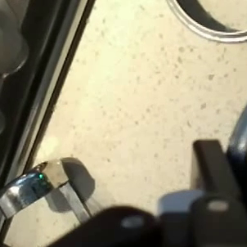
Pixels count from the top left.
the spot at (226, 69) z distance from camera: 36 centimetres
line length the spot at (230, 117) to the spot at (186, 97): 3 centimetres
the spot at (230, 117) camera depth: 36 centimetres
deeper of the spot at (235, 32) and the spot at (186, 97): the spot at (186, 97)
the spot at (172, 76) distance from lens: 38 centimetres
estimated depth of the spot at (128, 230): 12 centimetres
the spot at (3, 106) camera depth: 42 centimetres
